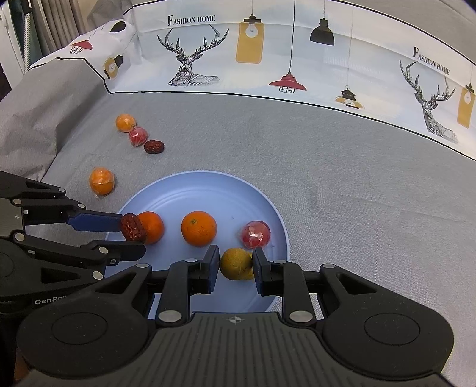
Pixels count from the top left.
Before the grasp: does the orange fruit @ (199, 225) fit within a 20 millimeters grip aperture? (yes/no)
no
Which one is less deep in the scene, the date @ (133, 230) or the small yellow fruit @ (235, 261)?
the small yellow fruit
please estimate depth for the orange fruit @ (199, 225)
(Unit: millimeters)
~221 millimeters
